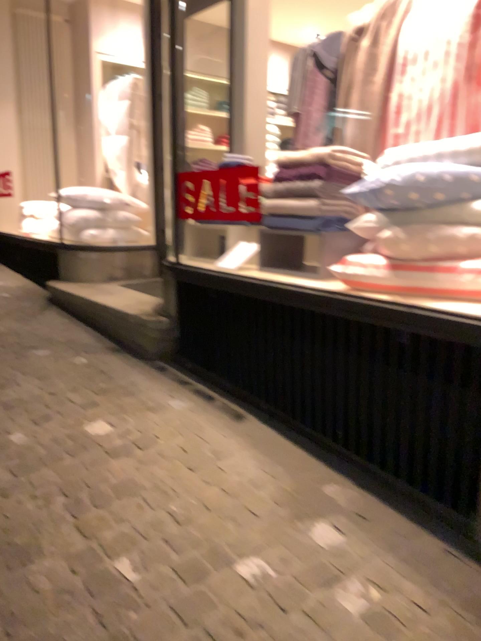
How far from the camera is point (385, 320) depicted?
196 cm

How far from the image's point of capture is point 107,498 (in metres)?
1.82

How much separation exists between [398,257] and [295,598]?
1.28 m

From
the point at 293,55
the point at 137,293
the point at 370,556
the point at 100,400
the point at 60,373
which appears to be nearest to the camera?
the point at 370,556

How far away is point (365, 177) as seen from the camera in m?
2.22

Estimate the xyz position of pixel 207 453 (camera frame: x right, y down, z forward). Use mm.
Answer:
(-124, 551, 2115)

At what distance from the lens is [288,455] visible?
2156mm

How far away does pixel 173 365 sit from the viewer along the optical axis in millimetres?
3031

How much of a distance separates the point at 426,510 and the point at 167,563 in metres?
0.95

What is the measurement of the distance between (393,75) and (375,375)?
1.47m

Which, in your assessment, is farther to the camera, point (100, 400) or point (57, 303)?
point (57, 303)

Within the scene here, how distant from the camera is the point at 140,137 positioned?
14.4 feet

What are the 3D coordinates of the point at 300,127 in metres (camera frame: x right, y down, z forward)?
(0.36, -1.10, 3.16)

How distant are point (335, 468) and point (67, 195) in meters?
3.40

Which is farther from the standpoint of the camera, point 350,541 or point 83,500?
point 83,500

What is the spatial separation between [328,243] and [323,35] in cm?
119

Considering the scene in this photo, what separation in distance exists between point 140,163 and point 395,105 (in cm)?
249

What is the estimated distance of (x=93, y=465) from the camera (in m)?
2.00

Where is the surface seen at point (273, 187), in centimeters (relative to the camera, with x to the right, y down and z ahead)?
(16, -58, 248)

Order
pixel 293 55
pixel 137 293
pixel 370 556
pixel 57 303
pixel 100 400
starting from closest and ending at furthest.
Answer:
pixel 370 556 < pixel 100 400 < pixel 293 55 < pixel 137 293 < pixel 57 303

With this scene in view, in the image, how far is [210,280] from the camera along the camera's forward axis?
2.77 meters

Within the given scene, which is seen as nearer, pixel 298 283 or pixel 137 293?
pixel 298 283

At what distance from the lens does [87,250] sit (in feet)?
14.0
